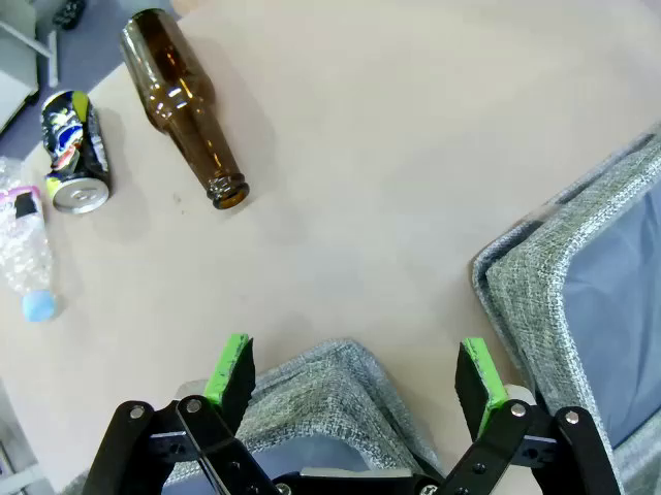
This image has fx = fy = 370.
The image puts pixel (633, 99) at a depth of twenty-two centimetres.
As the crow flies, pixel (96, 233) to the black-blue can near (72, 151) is seven centimetres.
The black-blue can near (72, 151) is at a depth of twenty-five centimetres.
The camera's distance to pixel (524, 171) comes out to twenty-three centimetres.
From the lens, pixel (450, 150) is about twenty-four centimetres away.
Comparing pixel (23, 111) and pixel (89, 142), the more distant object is pixel (23, 111).
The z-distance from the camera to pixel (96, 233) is twenty-eight centimetres.
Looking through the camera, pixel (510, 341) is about twenty-one centimetres away.
